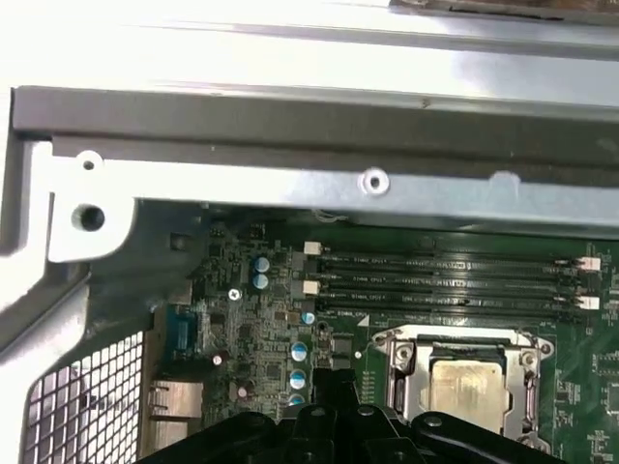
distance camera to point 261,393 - 8.3 inches
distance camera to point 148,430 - 7.2 inches
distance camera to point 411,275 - 8.4 inches
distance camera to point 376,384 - 8.3 inches
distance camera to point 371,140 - 2.6 inches
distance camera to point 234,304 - 8.4 inches
